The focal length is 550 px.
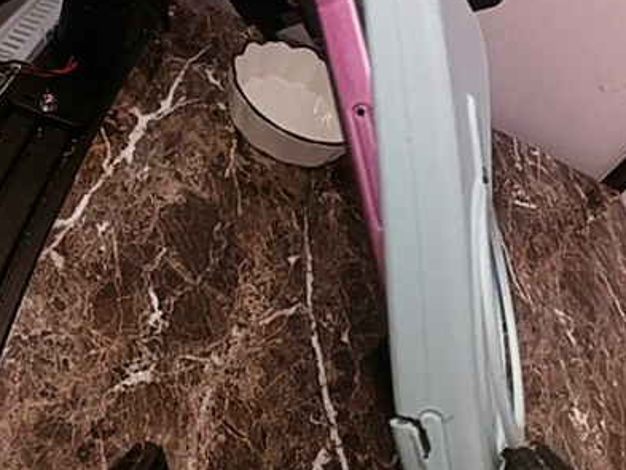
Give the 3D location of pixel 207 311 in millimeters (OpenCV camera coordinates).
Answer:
(-70, 51, 356)

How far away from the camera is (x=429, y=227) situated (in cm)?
7.5

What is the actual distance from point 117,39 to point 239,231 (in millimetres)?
194

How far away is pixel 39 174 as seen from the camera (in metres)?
0.35

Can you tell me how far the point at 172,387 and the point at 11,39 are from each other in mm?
333

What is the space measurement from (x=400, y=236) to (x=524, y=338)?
44.7 centimetres

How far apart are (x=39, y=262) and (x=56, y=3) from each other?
0.945ft

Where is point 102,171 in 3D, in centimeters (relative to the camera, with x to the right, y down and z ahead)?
(-15.6, -4.5, 38.2)

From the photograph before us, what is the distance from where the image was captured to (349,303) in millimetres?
412

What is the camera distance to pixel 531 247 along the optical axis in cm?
56.2

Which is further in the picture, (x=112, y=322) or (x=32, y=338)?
(x=112, y=322)

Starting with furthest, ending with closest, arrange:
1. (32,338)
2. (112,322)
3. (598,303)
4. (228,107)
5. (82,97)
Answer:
(598,303) → (228,107) → (82,97) → (112,322) → (32,338)

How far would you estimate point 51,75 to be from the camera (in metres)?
0.40

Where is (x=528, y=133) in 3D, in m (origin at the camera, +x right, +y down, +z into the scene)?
(0.318, -0.148, 0.754)

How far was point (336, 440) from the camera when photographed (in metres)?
0.34

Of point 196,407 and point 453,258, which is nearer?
point 453,258

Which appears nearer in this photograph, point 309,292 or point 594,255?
point 309,292

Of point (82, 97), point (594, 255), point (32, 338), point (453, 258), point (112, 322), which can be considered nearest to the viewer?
point (453, 258)

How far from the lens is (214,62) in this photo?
0.52 metres

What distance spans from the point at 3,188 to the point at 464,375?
0.35 metres

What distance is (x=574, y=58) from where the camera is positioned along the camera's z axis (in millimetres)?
654

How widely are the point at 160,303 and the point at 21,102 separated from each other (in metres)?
0.19

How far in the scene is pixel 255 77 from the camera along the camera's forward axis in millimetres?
494
